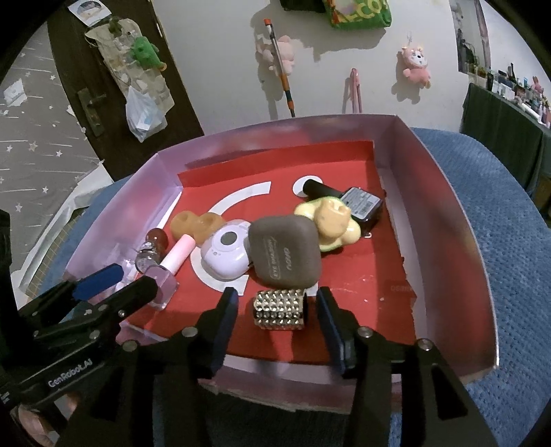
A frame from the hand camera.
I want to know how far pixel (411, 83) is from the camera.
76.5 cm, roughly.
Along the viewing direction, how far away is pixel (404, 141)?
15.0 cm.
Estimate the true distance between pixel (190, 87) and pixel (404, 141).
I'd say 147.4 cm.
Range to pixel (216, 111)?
The depth is 120.7 cm.
